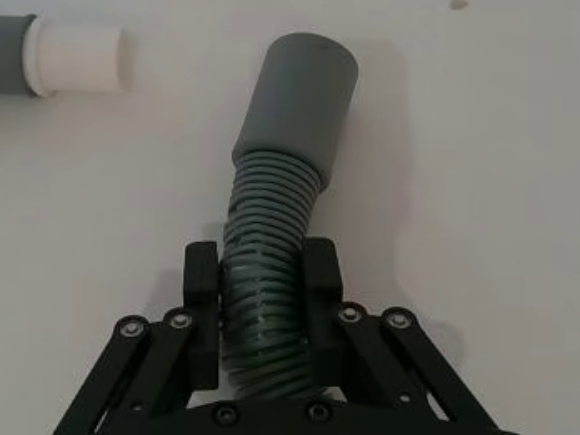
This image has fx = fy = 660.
- Which one is closer up, the spot at 212,54 or the spot at 542,299?
= spot at 542,299
- So how far away from us is the spot at 260,145 in this picture? (Unit: cm) Roughly is fine.
= 17
- Between the spot at 542,299 and the spot at 324,294, what's the distance? (Unit: cm) Roughly is fine.
= 5
- Checking: how far is the spot at 545,244 from my camera right now? (Unit: cm) Roughly is fine.
= 17
- What's the distance to the spot at 324,294 from the camera position? (Unit: cm) Roughly is fine.
= 16
- Measured from the camera, is the spot at 399,310 farther than the spot at 490,62?
= No.
- What's the 3D distance the spot at 399,310 to the spot at 545,244? (Unit: cm) Roughly is fine.
= 4
- The spot at 260,145 from the spot at 490,62, distance? (Unit: cm) Roughly is fine.
= 7
